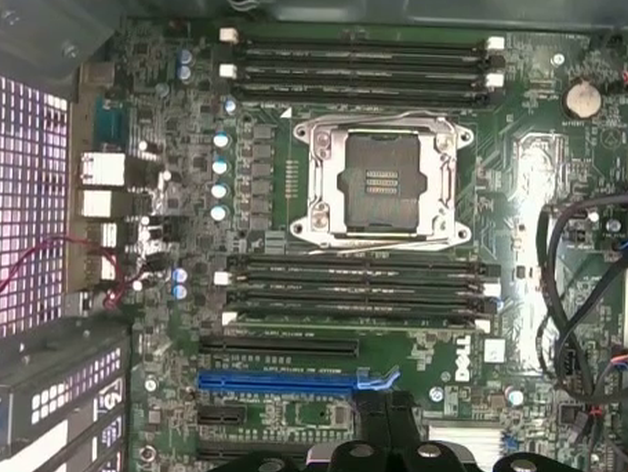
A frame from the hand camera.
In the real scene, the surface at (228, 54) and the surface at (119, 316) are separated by 6.5 in, point to point.
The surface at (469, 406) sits 12.5 in from the camera.
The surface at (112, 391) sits 12.4 in from the camera.
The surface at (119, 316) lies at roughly 13.1 in from the camera.
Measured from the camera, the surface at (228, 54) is 12.0 in away.
